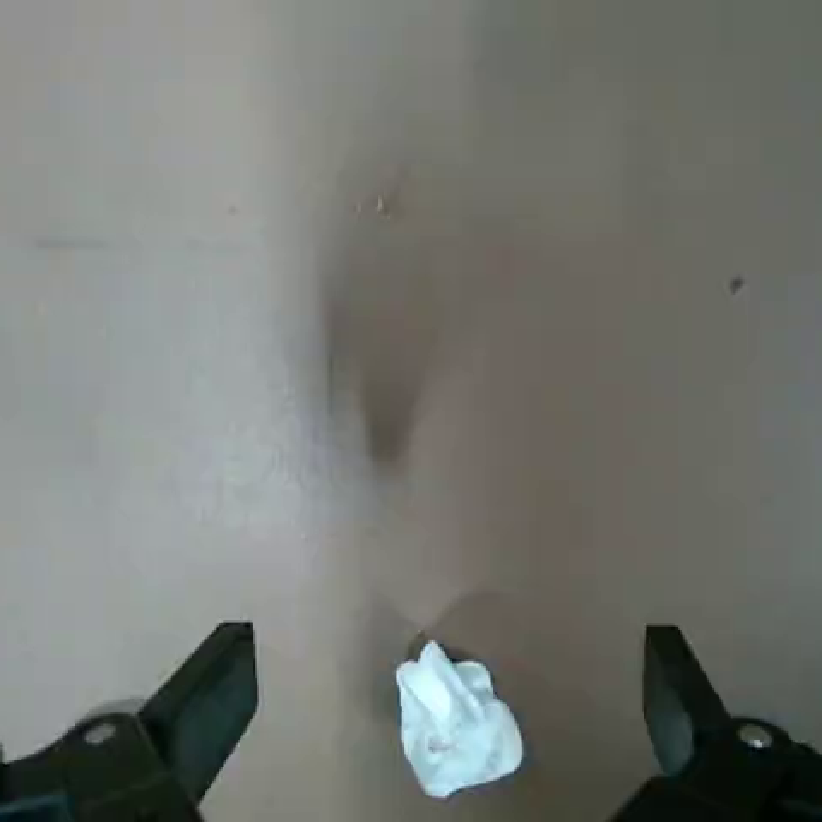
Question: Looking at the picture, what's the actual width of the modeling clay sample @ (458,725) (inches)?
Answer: 1.3 in

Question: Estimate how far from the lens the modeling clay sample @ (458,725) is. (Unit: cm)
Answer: 20.7 cm

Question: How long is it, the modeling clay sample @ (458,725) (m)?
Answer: 0.048 m

